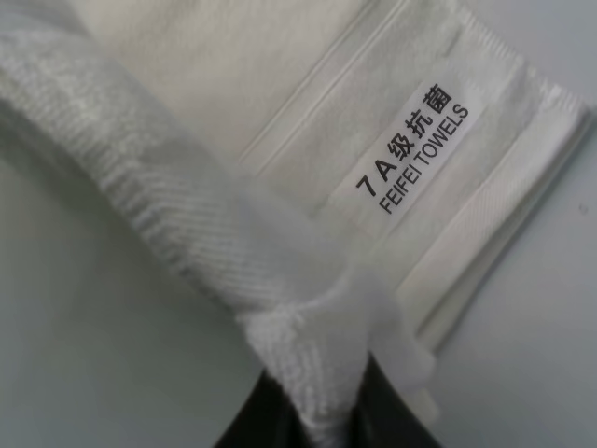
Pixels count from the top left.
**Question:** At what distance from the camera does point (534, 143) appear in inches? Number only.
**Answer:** 10.0

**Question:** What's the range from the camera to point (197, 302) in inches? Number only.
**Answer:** 9.7

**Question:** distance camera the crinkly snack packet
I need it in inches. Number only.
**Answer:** crinkly snack packet not visible

